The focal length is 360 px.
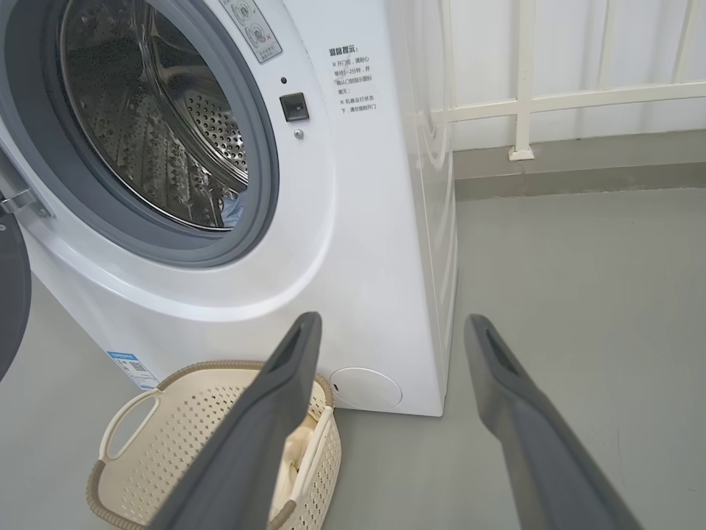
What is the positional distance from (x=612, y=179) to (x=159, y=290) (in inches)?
41.60

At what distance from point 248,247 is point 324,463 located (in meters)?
0.274

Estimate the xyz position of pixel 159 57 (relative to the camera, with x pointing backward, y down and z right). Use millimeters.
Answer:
(-680, -383, -355)

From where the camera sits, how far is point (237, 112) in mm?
331

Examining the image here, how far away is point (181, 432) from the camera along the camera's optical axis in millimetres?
576

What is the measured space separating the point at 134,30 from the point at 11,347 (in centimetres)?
52.1

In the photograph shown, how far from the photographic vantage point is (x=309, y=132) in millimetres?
327

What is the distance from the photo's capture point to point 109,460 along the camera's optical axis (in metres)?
0.479

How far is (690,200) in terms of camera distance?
0.800 meters

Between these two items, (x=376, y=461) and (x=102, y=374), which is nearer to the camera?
(x=376, y=461)

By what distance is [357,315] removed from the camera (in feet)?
1.404

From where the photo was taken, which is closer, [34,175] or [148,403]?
[34,175]

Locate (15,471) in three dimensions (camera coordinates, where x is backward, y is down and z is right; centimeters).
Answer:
(-67.1, 37.6, -61.6)

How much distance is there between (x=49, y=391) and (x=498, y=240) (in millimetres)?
1084

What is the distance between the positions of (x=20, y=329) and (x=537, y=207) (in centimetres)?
106.7

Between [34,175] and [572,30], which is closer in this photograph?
[34,175]

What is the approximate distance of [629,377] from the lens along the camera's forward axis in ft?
1.657

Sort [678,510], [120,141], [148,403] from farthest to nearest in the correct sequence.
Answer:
[148,403]
[120,141]
[678,510]

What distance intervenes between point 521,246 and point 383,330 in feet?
1.785

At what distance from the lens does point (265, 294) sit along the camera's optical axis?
0.473 metres

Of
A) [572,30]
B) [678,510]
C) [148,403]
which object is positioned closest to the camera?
[678,510]

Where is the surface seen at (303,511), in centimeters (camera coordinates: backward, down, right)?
(-39.2, 26.7, -5.3)

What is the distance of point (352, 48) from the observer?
0.849 feet
